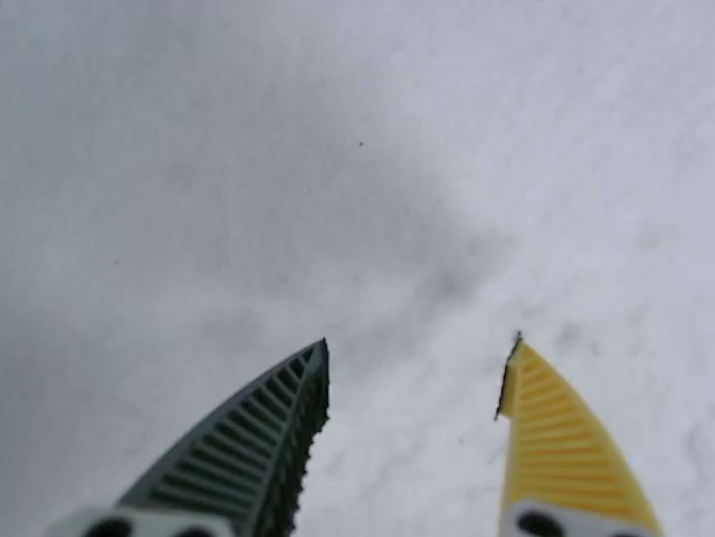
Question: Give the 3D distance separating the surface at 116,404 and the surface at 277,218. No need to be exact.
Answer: It's about 6 cm.

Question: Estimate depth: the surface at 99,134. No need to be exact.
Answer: Its depth is about 13 cm.

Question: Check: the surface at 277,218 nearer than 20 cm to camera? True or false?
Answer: True

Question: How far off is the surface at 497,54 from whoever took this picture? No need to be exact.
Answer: Looks like 13 cm.

